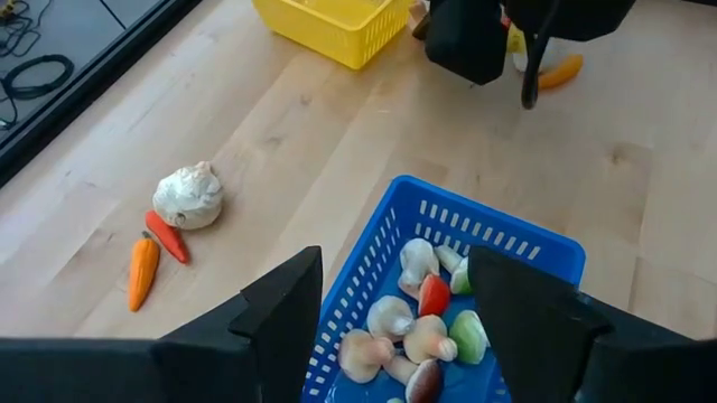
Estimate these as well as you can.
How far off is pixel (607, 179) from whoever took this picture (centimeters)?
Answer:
27.5
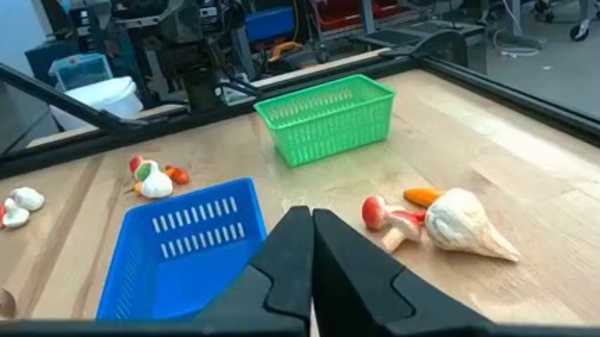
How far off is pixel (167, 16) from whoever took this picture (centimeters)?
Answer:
49.8
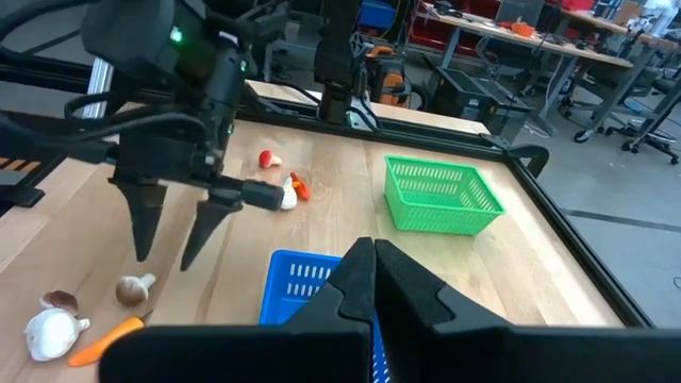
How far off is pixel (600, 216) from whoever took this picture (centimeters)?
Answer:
226.3
